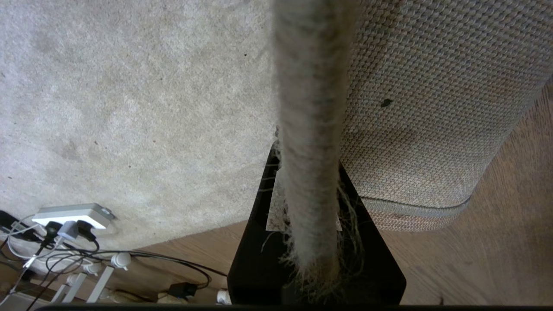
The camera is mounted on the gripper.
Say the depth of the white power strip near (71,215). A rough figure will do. 55 cm
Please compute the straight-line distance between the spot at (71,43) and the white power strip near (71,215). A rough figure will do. 42 cm
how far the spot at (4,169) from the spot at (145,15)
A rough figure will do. 48 cm
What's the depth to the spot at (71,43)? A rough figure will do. 26 cm
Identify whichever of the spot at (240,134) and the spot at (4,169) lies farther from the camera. the spot at (4,169)
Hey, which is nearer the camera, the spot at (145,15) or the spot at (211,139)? the spot at (145,15)
